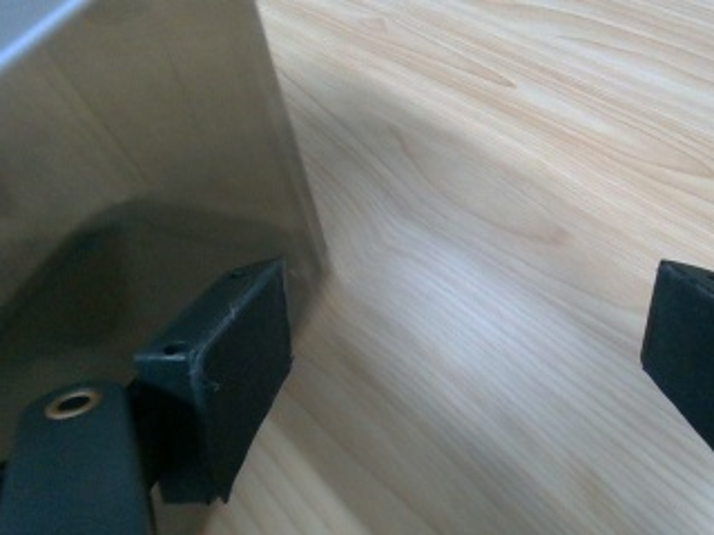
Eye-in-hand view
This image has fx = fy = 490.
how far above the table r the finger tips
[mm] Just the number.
50

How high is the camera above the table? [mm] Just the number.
146

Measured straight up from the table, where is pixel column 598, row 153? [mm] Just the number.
0

